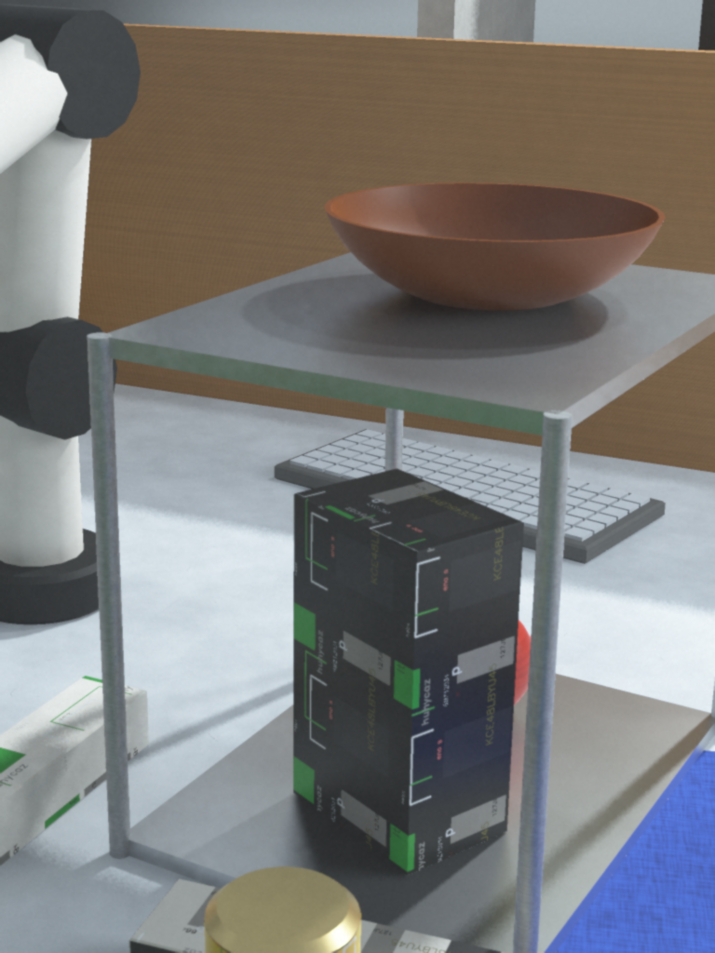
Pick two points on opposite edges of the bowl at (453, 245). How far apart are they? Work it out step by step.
Real span ~ 14.6 cm
Edge pixels: (341, 241), (643, 252)
Apparent span = sqrt((643 - 341)**2 + (252 - 241)**2) = 302 px
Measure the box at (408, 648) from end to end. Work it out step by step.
Real span ~ 19.9 cm
Edge pixels: (408, 473), (408, 874)
Apparent span = 874 - 473 = 401 px
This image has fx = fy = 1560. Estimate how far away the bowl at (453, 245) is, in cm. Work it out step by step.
Depth = focal length * real span / apparent span = 1560 * 14.6 / 302 = 75.4 cm
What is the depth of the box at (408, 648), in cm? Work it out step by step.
Depth = focal length * real span / apparent span = 1560 * 19.9 / 401 = 77.4 cm
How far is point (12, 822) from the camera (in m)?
0.786
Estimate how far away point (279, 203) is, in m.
1.462
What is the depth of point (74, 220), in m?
1.004
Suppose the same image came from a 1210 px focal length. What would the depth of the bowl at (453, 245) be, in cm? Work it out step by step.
Depth = focal length * real span / apparent span = 1210 * 14.6 / 302 = 58.5 cm
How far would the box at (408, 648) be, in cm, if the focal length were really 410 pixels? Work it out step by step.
Depth = focal length * real span / apparent span = 410 * 19.9 / 401 = 20.3 cm
